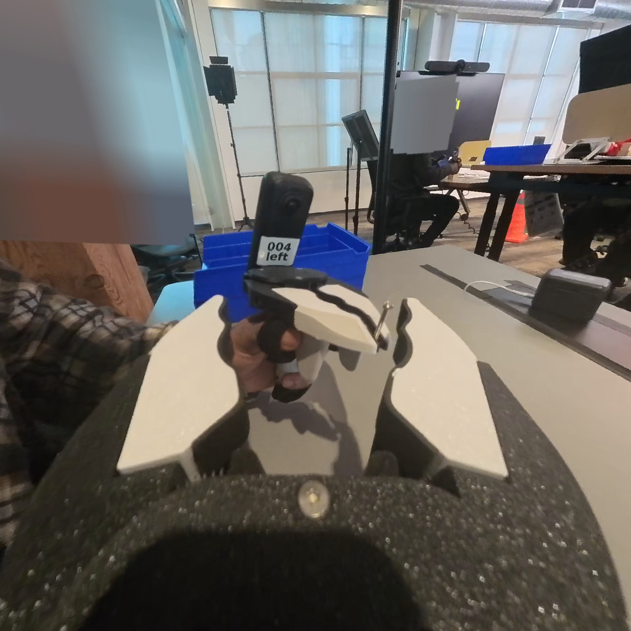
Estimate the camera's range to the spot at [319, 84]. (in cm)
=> 413.3 cm.
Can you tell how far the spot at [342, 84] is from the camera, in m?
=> 4.200 m.
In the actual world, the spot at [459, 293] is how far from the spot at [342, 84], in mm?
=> 5183 mm.
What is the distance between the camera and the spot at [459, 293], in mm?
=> 500 mm.
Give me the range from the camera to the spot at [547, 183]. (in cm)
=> 154.8 cm.
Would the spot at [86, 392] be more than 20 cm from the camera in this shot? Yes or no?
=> Yes.
